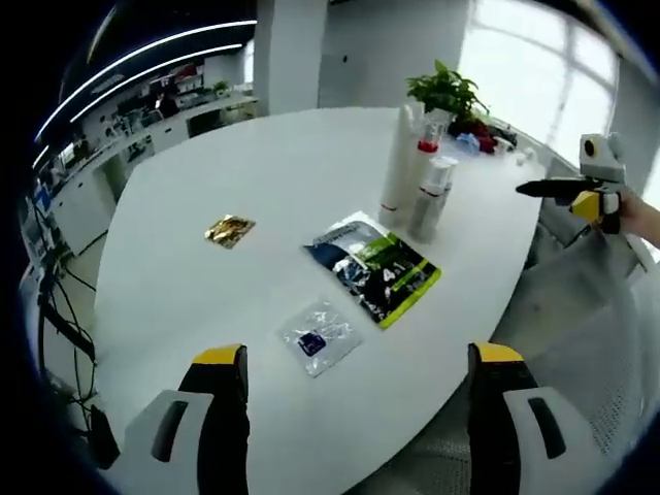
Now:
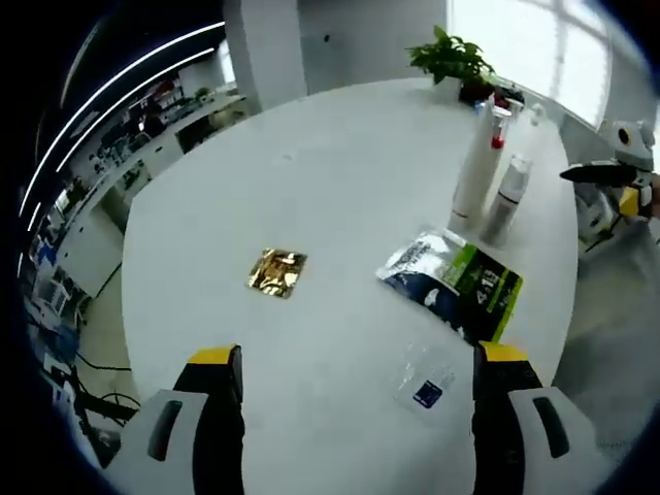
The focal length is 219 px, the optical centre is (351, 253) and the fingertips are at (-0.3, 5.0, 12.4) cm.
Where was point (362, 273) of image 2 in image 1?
[293, 241]
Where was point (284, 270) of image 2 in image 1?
[234, 230]
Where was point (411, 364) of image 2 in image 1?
[306, 316]
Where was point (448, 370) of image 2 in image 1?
[336, 326]
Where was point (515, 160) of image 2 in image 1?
[439, 160]
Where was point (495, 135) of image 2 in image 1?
[425, 140]
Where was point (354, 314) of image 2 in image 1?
[275, 267]
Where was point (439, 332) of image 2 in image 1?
[340, 295]
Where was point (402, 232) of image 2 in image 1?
[335, 218]
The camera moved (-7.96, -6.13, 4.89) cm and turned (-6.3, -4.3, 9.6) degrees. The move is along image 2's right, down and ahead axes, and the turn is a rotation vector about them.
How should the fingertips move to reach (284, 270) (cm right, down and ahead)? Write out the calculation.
Same point in image 1: (234, 230)
Lens distortion: large, but it mostly cancels out here
Corrected for the turn = (234, 230) rotated by (6.3, 4.3, -9.6) degrees = (249, 225)
Parallax in y = 225 - 270 = -45 px
Pixels from centre = 225 - 253 = -28 px
Depth = (focal length · move down - pixels from centre · move ahead) / parallax = (219 · (-6.13) - (-28) · 4.89) / (-45) = (-1342.47 - (-136.92)) / (-45) = -1205.55 / (-45) = 26.8 cm
Right of the camera ≈ -8.4 cm
Down from the camera ≈ 2.1 cm
From the fingertips = (right, down, depth) - fingertips = (-8.4, 2.1, 26.8) - (-0.3, 5.0, 12.4) = (-8.1, -2.9, 14.4) cm
Between the fingers? no
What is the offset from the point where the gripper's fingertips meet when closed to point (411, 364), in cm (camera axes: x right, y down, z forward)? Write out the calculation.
Same point in image 1: (306, 316)
Lens distortion: too large to triangulate
Depth ≈ 18.4 cm
Right of the camera ≈ 5.8 cm
Down from the camera ≈ 10.6 cm
From the fingertips = (right, down, depth) - fingertips = (5.8, 10.6, 18.4) - (-0.3, 5.0, 12.4) = (6.1, 5.6, 6.0) cm
Between the fingers? no
